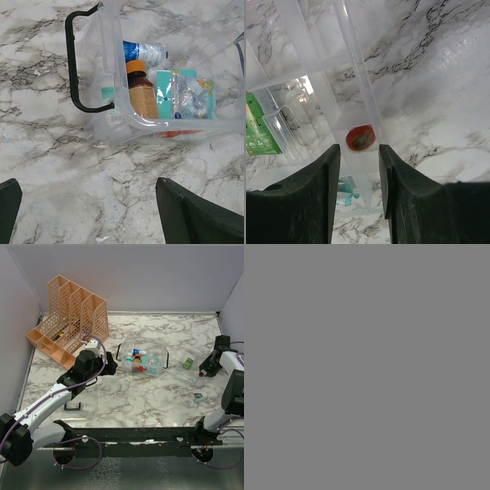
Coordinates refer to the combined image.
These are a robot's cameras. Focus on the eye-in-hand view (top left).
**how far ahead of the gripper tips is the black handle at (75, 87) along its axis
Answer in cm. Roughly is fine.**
12 centimetres

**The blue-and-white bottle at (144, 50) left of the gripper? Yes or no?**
no

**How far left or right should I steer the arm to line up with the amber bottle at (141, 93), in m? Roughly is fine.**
right: 0.06 metres

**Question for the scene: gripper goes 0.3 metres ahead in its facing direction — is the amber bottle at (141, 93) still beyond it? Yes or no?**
no

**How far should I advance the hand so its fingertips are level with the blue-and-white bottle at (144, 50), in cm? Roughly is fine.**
24 centimetres

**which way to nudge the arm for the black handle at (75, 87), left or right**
left

